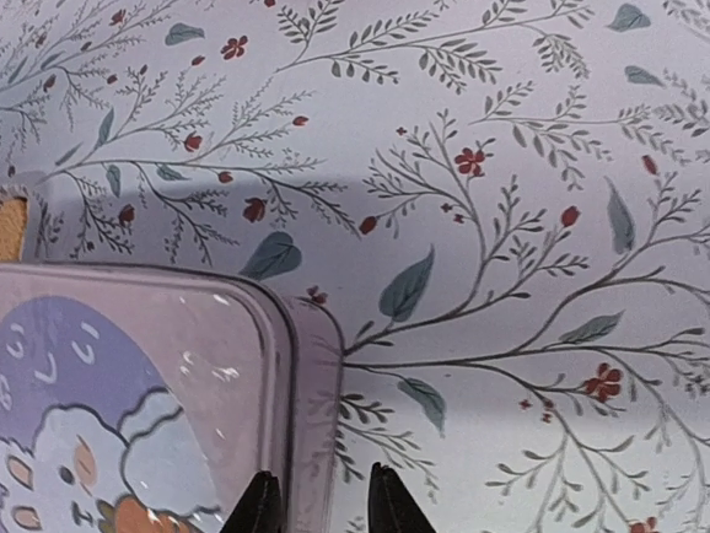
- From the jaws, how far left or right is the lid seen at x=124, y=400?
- left 2.4 inches
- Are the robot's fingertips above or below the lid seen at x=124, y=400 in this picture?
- below
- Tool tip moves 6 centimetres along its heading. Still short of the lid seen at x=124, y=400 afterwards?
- no
